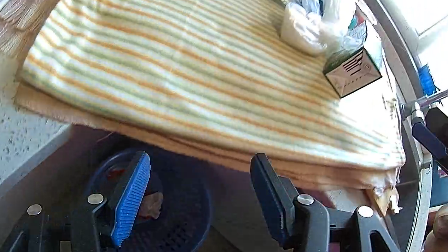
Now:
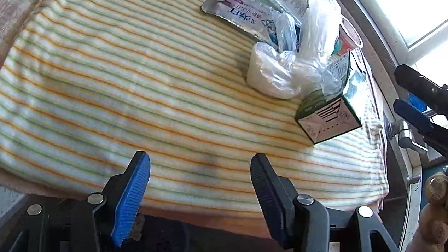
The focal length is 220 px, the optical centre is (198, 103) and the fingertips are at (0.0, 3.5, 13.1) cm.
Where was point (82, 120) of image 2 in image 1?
[140, 50]
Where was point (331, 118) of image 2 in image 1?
[355, 71]
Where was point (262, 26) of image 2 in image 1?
out of view
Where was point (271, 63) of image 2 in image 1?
[302, 19]
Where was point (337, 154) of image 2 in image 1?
[359, 113]
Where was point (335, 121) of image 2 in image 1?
[358, 74]
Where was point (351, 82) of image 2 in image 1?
[370, 42]
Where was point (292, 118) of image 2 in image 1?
[321, 72]
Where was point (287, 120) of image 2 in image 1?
[317, 73]
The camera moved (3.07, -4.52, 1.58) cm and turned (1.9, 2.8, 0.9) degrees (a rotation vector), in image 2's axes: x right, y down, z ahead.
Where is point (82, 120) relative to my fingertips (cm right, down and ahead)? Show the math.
Match in image 1: (140, 50)
Lens distortion: significant, but it mostly cancels in the depth
Without the rotation = (140, 50) rotated by (-1.9, -2.8, -0.9) degrees = (128, 58)
Parallax in y = 58 - 120 = -62 px
Pixels from centre = 58 - 103 = -45 px
Depth = (focal length × move down - pixels from centre × move ahead) / parallax = (220 × (-4.52) - (-45) × 1.58) / (-62) = (-994.4 - (-71.1)) / (-62) = -923.3 / (-62) = 14.9 cm
Right of the camera ≈ -8.7 cm
Down from the camera ≈ 1.3 cm
From the fingertips = (right, down, depth) - fingertips = (-8.7, 1.3, 14.9) - (0.0, 3.5, 13.1) = (-8.7, -2.2, 1.8) cm
Would closing now pinch that exact spot? no
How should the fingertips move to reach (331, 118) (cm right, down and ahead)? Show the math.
Match in image 1: (355, 71)
Lens distortion: too large to triangulate
Depth by eye ≈ 18.6 cm
Right of the camera ≈ 12.9 cm
Down from the camera ≈ 1.4 cm
From the fingertips = (right, down, depth) - fingertips = (12.9, 1.4, 18.6) - (0.0, 3.5, 13.1) = (12.9, -2.1, 5.5) cm
Would closing now pinch that exact spot? no
